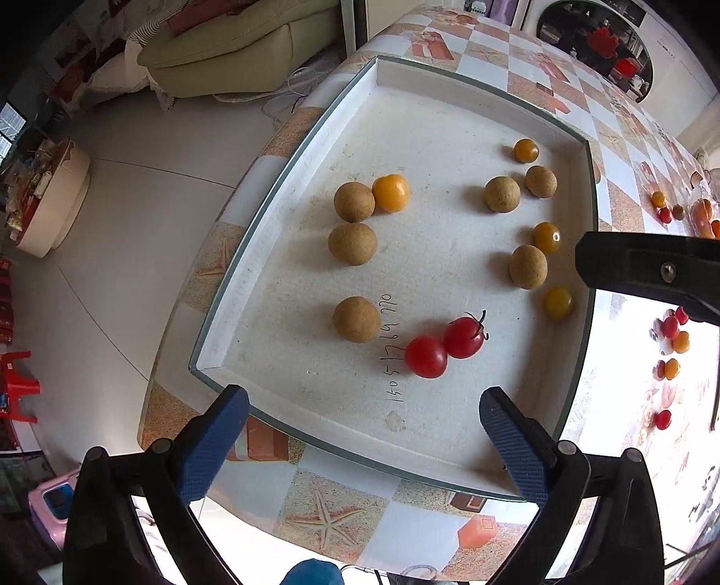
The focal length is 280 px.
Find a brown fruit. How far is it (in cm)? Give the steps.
Location: (356, 317)
Edge pixels: (340, 303), (374, 337)
Apparent size = √((374 − 340)² + (337 − 303)²) = 48 px
Real size ≈ 2.6 cm
Distance from the camera = focal length × real size ÷ apparent size = 280 × 2.6 ÷ 48 = 15.2 cm
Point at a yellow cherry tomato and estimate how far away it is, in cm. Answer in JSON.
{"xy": [546, 234], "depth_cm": 15.4}
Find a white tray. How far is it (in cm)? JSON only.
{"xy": [441, 128], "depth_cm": 19.2}
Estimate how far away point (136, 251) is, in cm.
84.7
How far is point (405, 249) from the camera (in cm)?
17.2
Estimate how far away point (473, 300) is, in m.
0.164
